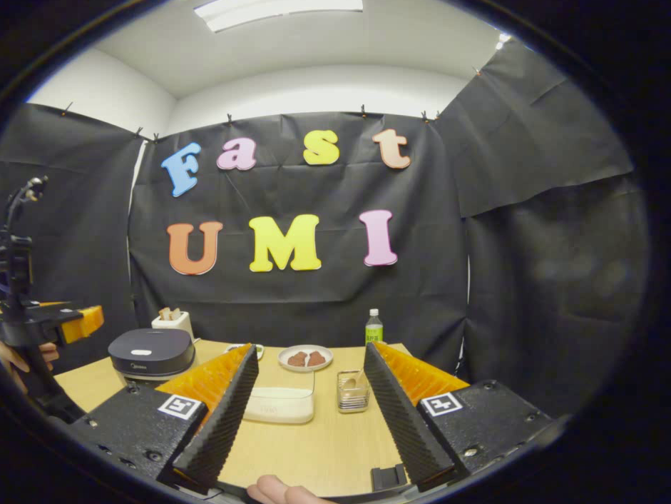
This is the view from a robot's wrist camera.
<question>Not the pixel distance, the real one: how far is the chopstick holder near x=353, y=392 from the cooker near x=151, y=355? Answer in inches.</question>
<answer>18.7in</answer>
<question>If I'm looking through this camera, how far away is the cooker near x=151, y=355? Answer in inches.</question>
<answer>12.2in</answer>
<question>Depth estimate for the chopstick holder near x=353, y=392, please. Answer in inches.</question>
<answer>18.1in</answer>
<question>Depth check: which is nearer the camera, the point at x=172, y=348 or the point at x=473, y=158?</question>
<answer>The point at x=172, y=348</answer>
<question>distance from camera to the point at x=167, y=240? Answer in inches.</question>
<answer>37.9in</answer>
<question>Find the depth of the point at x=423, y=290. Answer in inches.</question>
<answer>42.6in</answer>
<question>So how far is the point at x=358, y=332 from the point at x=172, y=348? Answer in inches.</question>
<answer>34.4in</answer>
